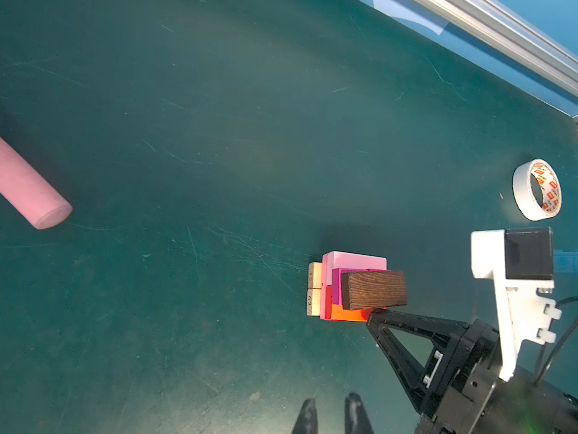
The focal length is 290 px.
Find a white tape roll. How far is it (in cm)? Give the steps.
Location: (539, 169)
Edge pixels: (530, 161), (543, 218)
Apparent span = √((543 - 530)² + (218 - 161)²) = 58 px
True span ≈ 8.9 cm
Distance from the camera = focal length × true span / apparent span = 290 × 8.9 / 58 = 44.5 cm
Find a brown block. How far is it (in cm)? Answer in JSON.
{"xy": [368, 288], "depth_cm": 24.9}
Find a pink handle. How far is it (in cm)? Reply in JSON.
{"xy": [13, 177], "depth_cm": 19.4}
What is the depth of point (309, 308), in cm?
29.5
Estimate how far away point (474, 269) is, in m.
0.19
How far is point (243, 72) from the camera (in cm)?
30.5
